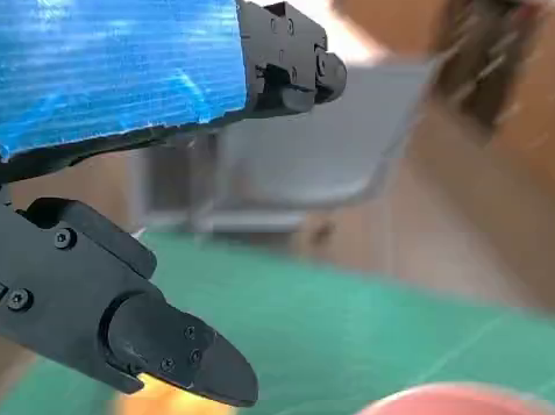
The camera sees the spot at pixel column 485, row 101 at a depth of 9.6 feet.
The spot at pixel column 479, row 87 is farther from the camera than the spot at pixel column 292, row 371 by 8.6 feet.
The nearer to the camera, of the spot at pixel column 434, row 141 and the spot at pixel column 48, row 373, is the spot at pixel column 48, row 373.
